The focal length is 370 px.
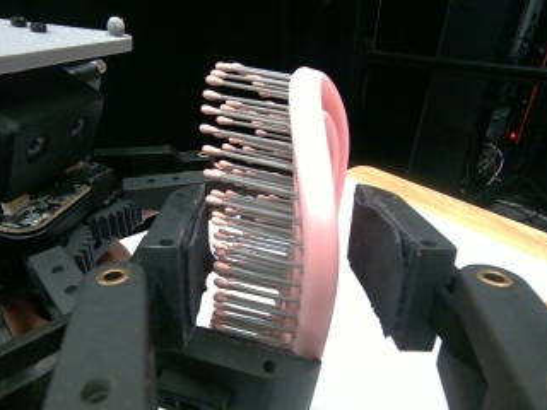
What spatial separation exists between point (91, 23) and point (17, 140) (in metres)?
1.028

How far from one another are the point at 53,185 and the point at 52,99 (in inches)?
1.24

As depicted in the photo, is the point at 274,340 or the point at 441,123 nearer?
the point at 274,340

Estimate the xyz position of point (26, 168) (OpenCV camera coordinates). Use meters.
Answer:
(-0.078, -0.012, 0.113)

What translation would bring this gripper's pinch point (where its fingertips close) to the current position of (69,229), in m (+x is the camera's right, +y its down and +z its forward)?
(-0.072, 0.002, 0.010)

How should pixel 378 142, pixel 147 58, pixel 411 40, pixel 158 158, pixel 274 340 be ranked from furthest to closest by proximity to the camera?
pixel 378 142 > pixel 411 40 > pixel 147 58 > pixel 158 158 > pixel 274 340

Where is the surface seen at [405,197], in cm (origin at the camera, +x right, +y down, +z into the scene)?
(19.7, -1.1, 56.9)

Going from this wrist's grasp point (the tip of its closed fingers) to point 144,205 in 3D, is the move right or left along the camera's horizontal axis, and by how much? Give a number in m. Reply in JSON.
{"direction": "left", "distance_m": 0.053}

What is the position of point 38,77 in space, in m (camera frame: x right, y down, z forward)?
(-0.080, -0.043, 0.121)

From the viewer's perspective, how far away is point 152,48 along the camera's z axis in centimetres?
106.5

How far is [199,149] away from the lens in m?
1.293

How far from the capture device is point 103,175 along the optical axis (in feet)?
0.455

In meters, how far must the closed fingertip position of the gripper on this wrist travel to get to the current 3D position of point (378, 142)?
1.486

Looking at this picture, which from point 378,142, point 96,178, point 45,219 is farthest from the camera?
point 378,142

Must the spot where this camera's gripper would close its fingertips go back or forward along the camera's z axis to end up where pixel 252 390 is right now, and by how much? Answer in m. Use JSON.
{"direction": "back", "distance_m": 0.033}

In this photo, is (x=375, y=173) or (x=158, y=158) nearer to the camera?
(x=158, y=158)

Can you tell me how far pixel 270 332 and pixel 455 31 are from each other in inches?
57.74

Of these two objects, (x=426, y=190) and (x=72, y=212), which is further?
(x=426, y=190)

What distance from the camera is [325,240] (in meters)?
0.071

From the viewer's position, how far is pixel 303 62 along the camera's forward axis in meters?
1.391

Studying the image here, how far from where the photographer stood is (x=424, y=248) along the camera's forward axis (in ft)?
0.227

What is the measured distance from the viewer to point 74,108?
4.78 inches

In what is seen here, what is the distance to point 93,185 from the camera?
134 millimetres

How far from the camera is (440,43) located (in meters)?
1.236

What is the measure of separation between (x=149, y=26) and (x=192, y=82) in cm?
21.0

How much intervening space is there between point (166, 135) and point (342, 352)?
1.050 meters

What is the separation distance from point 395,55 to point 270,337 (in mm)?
1375
